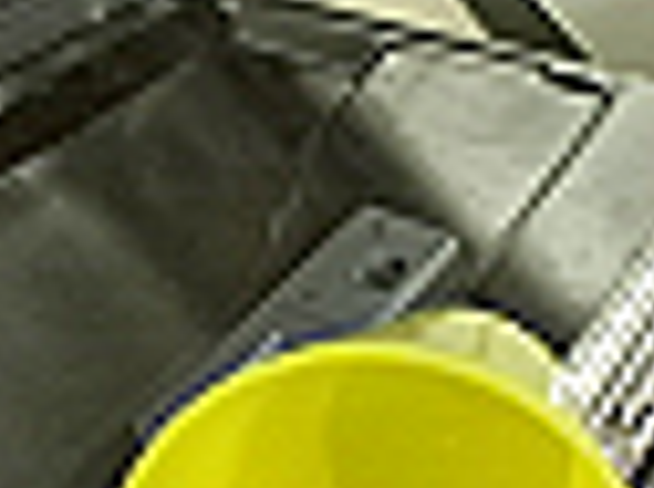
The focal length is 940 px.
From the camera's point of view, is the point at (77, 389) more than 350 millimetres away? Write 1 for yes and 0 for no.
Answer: 1
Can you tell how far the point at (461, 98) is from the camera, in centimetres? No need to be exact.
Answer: 72 centimetres.
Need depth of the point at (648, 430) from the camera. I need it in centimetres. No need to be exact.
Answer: 49 centimetres.
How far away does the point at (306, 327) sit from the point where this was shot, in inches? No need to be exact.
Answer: 21 inches.
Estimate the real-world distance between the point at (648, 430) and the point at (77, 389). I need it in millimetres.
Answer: 334 millimetres.
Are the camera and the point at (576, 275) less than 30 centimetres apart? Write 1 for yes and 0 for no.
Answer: 0
